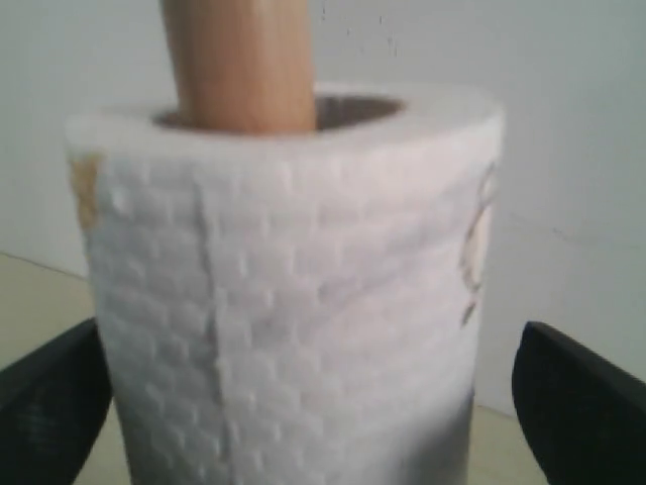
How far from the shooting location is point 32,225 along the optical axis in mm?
642

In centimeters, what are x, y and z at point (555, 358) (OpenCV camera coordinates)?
(4.8, 2.8, 10.4)

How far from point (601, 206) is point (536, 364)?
8.55 inches

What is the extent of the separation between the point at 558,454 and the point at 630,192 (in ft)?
0.744

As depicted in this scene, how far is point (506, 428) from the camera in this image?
376 millimetres

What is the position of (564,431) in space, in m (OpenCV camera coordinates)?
(0.049, 0.042, 0.100)

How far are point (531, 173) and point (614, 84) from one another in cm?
6.3

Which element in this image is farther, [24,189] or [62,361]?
[24,189]

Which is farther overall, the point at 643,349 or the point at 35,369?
the point at 643,349

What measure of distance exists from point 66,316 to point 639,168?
55.5 cm

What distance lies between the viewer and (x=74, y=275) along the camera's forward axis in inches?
25.29

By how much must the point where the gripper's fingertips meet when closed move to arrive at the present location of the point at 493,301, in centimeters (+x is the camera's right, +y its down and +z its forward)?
(12.0, 2.3, 22.8)

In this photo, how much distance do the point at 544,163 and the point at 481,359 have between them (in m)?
0.156

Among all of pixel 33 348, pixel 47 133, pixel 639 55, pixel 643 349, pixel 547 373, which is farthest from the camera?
pixel 47 133

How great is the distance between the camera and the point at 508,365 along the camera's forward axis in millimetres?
362

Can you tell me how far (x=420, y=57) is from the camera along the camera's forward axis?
1.011 feet

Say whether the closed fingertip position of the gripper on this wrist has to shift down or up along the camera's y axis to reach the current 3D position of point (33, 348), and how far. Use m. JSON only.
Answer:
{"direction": "down", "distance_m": 0.095}

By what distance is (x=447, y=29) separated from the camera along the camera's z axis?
294 mm

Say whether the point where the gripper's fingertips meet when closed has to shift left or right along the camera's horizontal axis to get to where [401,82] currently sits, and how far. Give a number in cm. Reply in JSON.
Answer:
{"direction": "right", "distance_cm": 5.1}

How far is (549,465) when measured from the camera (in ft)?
0.347

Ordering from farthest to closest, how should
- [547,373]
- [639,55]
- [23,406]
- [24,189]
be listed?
[24,189]
[639,55]
[547,373]
[23,406]

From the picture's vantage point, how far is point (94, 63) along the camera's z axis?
46.3cm

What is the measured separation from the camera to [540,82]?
28.1 centimetres

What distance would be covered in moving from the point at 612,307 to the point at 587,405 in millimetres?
254

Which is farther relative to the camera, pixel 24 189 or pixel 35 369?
pixel 24 189

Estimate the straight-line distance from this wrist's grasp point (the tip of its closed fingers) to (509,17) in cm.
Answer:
23.7

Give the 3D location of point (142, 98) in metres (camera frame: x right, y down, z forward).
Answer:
(-0.160, -0.111, 0.449)
